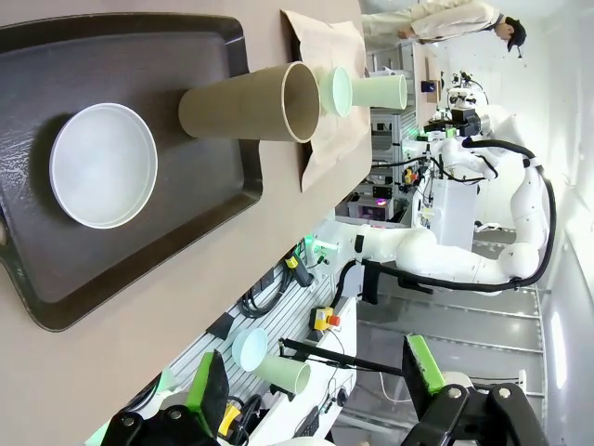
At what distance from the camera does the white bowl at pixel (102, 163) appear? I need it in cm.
About 31.9 cm.
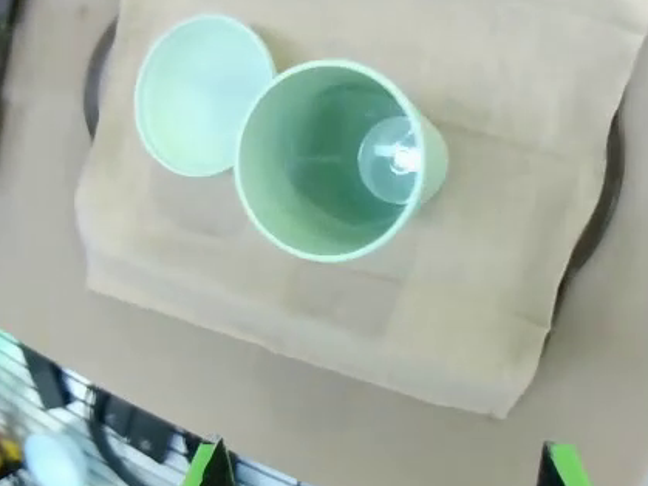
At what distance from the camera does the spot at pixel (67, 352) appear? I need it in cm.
About 54.0 cm.
